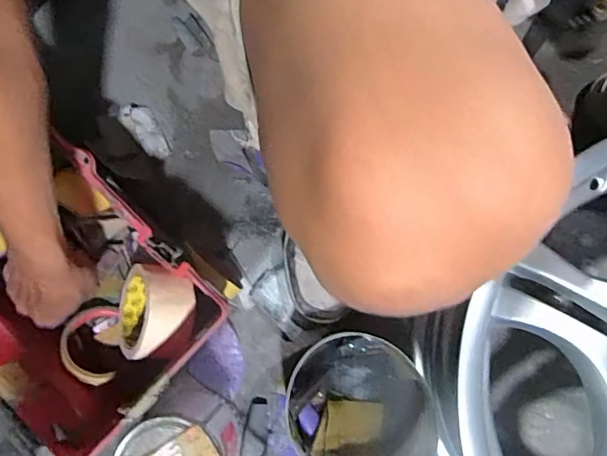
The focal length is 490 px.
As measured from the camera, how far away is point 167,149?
2.119 feet

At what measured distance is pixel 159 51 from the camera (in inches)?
26.29

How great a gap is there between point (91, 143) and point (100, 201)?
0.436 feet

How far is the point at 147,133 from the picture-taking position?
64.6 cm

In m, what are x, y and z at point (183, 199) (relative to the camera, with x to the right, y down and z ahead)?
(-0.160, -0.039, 0.653)

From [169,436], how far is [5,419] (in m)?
0.142

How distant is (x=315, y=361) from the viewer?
21.49 inches

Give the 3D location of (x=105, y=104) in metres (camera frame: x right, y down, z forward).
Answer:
(-0.272, -0.170, 0.665)

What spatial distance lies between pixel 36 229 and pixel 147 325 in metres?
0.155

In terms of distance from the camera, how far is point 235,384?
1.957 ft

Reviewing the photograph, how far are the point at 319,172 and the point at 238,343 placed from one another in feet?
1.600

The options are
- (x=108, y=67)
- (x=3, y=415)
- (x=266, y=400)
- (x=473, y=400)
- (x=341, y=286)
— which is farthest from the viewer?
(x=108, y=67)

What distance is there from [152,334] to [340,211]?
40.0 centimetres

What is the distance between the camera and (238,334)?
1.998 ft

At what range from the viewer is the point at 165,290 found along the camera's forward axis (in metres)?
0.509

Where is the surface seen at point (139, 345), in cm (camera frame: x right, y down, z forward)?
(-16.3, 11.5, 49.4)

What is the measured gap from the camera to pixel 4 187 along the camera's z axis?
1.130ft

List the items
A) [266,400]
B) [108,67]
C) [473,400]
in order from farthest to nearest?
[108,67]
[266,400]
[473,400]

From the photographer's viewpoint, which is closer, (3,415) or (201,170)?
(3,415)

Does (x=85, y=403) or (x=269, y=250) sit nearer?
(x=85, y=403)

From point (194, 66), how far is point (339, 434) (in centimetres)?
49.9

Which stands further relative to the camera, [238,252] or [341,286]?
[238,252]

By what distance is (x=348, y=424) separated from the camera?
1.791 ft
